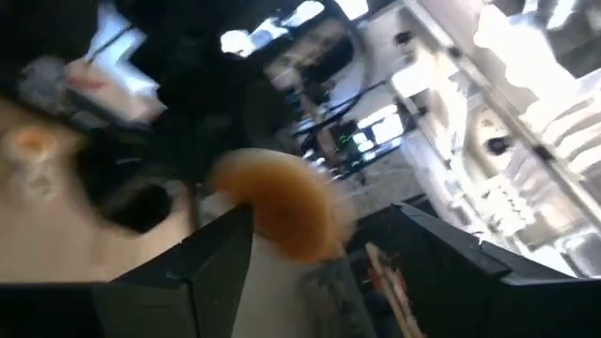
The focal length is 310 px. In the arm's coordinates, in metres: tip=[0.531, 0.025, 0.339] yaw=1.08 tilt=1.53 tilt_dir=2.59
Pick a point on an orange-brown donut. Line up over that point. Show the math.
Orange-brown donut: pixel (281, 211)
Spot straight below the gripper: (285, 242)
Gap right in the image: about -0.009 m
Gap up in the image: about 0.004 m
Image right, in the arm's axes = (cos(yaw), sin(yaw)) = (cos(1.08), sin(1.08)) = (0.471, 0.882)
Image up, in the arm's axes = (-sin(yaw), cos(yaw)) = (-0.882, 0.471)
Move = gap right * image right + gap up * image up = -0.009 * (0.471, 0.882) + 0.004 * (-0.882, 0.471) = (-0.008, -0.006) m
Goal = tip + move = (0.531, 0.025) + (-0.008, -0.006) = (0.523, 0.019) m
Length of the move = sqrt((-0.008)^2 + (-0.006)^2) = 0.010 m
Lined up to begin with (within 0.02 m)? 0.010 < 0.02, so yes
